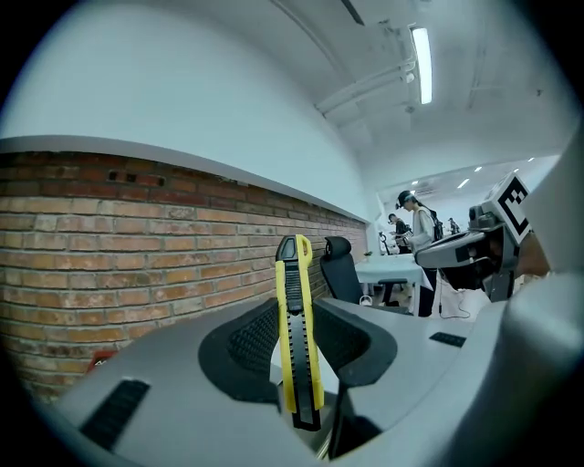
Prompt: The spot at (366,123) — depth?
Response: approximately 188.1cm

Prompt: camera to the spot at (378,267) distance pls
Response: approximately 132.4cm

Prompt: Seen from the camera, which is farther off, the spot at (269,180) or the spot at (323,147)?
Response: the spot at (323,147)

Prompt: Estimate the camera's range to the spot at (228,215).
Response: approximately 56.7cm

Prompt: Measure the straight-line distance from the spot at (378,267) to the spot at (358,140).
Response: approximately 247.5cm

